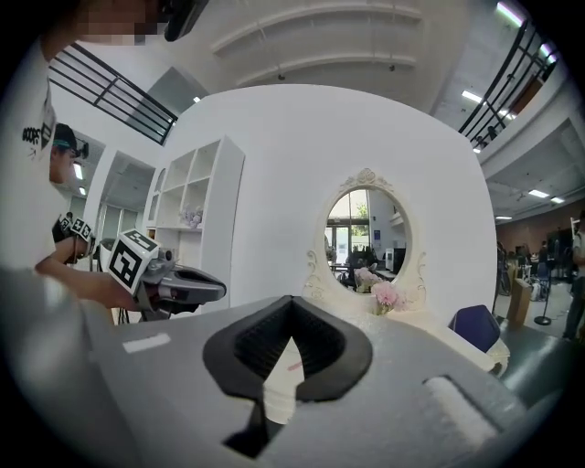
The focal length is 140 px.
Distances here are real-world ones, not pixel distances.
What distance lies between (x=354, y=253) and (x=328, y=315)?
0.703m

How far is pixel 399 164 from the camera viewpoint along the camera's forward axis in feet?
2.091

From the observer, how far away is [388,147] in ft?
2.192

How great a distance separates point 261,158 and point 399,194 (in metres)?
0.918

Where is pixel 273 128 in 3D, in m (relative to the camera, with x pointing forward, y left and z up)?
(0.946, 0.146, 0.817)

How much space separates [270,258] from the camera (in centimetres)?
81.4

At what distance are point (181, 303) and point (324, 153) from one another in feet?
3.109

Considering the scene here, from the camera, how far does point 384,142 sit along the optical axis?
0.681 metres

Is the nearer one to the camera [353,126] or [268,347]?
[268,347]

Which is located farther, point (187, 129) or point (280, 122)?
point (187, 129)

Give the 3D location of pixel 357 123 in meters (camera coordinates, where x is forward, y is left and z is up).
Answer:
(0.747, -0.445, 0.729)

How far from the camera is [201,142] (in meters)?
1.242

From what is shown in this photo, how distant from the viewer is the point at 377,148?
2.267 feet

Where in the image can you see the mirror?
(366, 233)

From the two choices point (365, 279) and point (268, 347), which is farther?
point (365, 279)

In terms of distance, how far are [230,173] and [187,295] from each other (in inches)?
35.79

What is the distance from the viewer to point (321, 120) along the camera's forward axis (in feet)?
2.728

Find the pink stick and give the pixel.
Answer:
(292, 366)

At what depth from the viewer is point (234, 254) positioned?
0.902 metres
